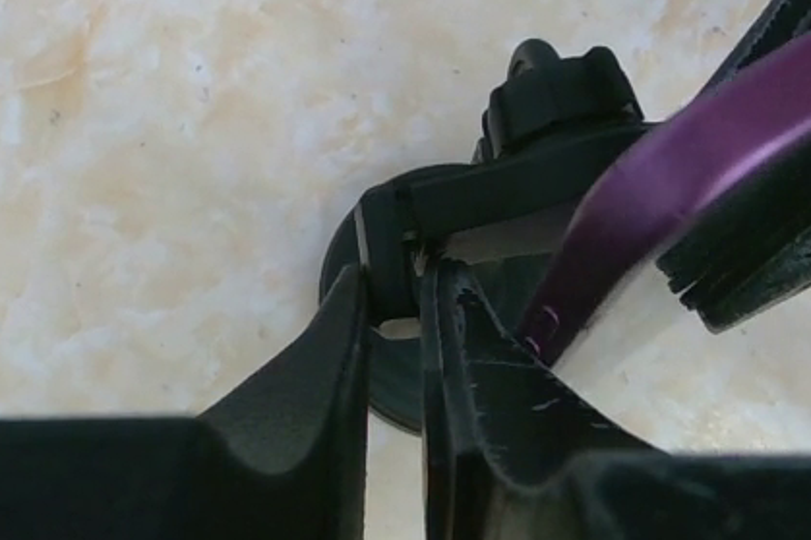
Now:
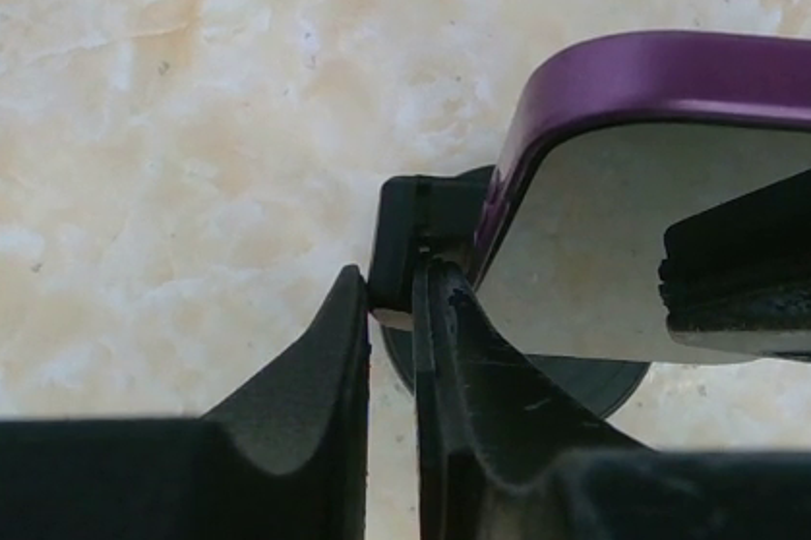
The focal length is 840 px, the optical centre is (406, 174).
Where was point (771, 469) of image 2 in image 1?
on the gripper
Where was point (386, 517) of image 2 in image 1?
out of view
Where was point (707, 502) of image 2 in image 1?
on the gripper
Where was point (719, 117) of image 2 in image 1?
moved
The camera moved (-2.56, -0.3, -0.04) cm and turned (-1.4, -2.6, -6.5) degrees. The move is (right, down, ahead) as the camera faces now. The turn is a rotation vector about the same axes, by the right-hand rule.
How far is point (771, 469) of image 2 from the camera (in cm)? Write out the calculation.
Same point in image 1: it moves with the camera, so can't triangulate
Depth: about 3.3 cm
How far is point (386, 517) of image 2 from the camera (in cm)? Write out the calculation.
Same point in image 1: out of view, so can't triangulate
Depth: about 31.6 cm
